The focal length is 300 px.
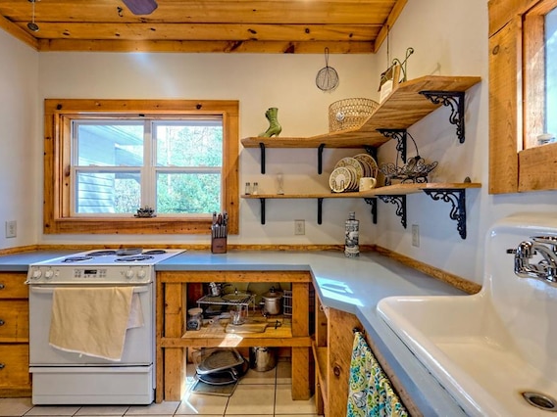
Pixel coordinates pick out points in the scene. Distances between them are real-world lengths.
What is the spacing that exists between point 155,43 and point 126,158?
97cm

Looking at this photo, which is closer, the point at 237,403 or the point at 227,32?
the point at 237,403

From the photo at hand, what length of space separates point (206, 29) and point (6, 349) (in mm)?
2529

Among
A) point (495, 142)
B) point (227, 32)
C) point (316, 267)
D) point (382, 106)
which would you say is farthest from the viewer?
point (227, 32)

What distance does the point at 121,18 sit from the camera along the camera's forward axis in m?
2.22

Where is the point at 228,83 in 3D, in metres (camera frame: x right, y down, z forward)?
(-0.40, -1.02, 2.48)

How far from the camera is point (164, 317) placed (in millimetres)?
1908

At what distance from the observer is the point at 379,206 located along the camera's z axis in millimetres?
2361

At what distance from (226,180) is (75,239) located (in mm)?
1326

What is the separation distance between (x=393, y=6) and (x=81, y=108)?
8.18 ft

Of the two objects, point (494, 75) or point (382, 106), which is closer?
point (494, 75)

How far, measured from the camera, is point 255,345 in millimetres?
1869

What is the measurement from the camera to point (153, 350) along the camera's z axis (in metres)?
1.86

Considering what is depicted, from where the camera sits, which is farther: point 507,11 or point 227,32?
point 227,32

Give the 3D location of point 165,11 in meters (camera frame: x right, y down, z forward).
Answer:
(-0.78, -1.38, 2.13)

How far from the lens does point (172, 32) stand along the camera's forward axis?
7.77 ft

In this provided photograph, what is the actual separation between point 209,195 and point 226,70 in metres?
1.03

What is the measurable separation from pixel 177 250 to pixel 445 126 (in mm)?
2041

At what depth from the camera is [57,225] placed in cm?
253

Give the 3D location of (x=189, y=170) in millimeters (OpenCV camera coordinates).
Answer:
(-748, -321, 2585)

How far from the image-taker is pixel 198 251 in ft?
7.95

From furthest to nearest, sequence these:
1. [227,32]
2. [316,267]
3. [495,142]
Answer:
[227,32] → [316,267] → [495,142]

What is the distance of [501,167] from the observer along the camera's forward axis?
101 centimetres
